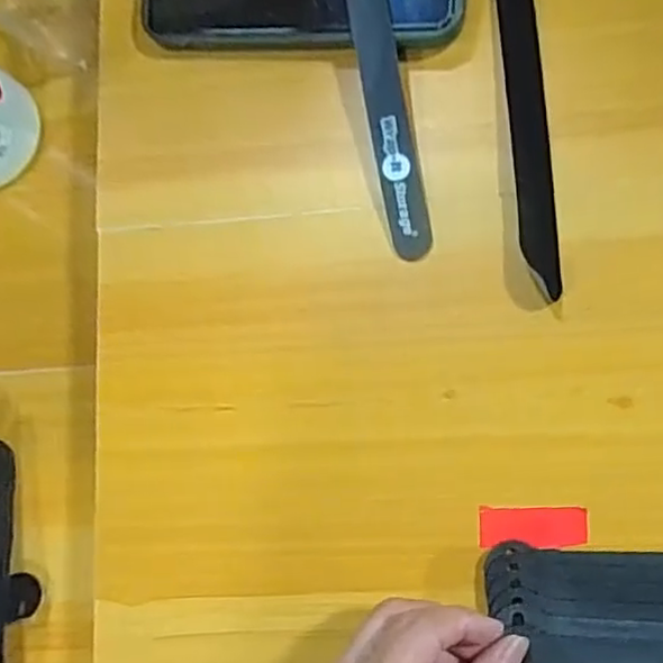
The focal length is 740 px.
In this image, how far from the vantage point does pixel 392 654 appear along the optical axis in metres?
0.26

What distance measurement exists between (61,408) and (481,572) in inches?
10.89

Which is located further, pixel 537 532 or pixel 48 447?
pixel 48 447

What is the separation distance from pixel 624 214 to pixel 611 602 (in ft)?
0.58

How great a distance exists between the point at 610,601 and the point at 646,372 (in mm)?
103

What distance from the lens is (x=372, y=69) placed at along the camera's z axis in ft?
1.25

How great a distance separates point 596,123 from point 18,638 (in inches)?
16.02

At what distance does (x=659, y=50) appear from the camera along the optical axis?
35.5 cm

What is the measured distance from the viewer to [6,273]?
0.50 meters

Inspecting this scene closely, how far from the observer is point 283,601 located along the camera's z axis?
0.34 m

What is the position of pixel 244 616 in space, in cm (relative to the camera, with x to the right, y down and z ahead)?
(-4.1, 13.5, 34.3)

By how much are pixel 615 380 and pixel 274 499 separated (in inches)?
6.59

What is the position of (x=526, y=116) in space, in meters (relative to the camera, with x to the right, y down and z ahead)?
(0.093, -0.098, 0.358)

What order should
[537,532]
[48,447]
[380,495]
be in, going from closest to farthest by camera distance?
1. [537,532]
2. [380,495]
3. [48,447]

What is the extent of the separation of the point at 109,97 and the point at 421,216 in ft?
0.59

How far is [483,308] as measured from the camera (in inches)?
13.60

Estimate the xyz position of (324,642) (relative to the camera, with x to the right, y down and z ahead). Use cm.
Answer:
(-0.4, 14.6, 33.2)

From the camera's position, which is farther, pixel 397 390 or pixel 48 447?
pixel 48 447

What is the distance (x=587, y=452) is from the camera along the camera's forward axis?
31.2cm

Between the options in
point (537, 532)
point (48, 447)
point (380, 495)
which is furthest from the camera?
point (48, 447)

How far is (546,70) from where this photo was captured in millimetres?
365

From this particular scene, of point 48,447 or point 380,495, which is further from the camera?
point 48,447

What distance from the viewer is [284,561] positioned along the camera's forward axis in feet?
1.12
